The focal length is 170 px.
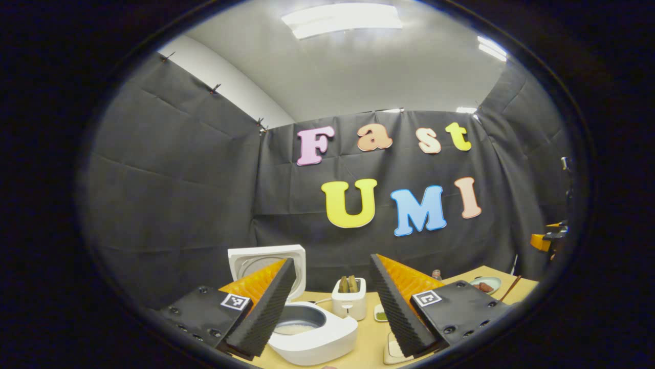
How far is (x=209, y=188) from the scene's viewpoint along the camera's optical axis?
0.77m

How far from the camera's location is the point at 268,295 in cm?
8.1

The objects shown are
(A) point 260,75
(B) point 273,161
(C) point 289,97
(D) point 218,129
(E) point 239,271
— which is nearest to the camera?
(E) point 239,271

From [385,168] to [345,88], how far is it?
90.17 inches

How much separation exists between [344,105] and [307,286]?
10.805 ft

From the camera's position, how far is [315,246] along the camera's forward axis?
0.92 m

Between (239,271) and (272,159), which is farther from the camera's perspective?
(272,159)

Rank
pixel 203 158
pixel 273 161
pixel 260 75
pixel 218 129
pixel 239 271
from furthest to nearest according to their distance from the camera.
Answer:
pixel 260 75 > pixel 273 161 > pixel 218 129 > pixel 203 158 > pixel 239 271

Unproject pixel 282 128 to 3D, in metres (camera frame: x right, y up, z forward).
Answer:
(-0.406, 0.578, 1.319)

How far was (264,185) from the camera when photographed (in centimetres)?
114.0

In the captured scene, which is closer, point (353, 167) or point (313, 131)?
point (353, 167)

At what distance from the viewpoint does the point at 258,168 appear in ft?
3.98

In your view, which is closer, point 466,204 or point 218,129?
point 466,204

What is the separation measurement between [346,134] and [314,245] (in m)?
0.88

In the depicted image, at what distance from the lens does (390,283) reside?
3.61 inches

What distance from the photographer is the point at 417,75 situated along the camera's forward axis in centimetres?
167.3

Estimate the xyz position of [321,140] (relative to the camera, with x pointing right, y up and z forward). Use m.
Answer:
(-0.057, 0.385, 1.158)

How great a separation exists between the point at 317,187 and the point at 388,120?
30.86 inches

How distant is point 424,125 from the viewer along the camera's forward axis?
1.04 meters

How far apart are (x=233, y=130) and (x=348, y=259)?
1.27 m

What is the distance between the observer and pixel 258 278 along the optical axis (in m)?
0.10

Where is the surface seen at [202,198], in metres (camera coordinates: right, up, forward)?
(-0.707, -0.075, 0.714)

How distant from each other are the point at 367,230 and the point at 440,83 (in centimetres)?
277.0
